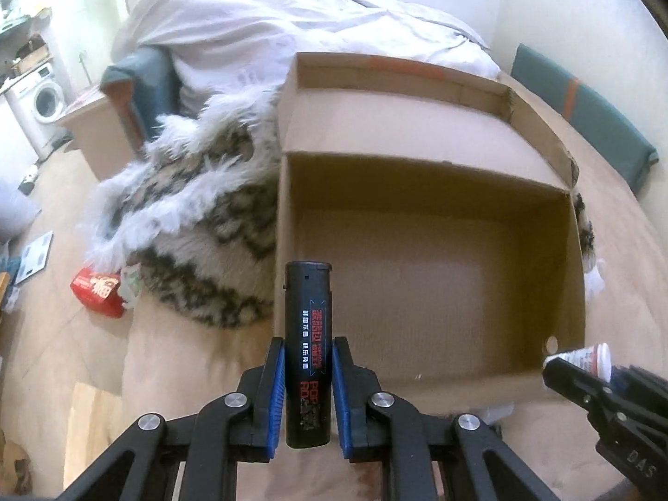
the black tube width across	1.8cm
closest between the box at column 423, row 179 and the black tube	the black tube
the black tube at column 307, row 279 ↔ the box at column 423, row 179 distance	16.1cm
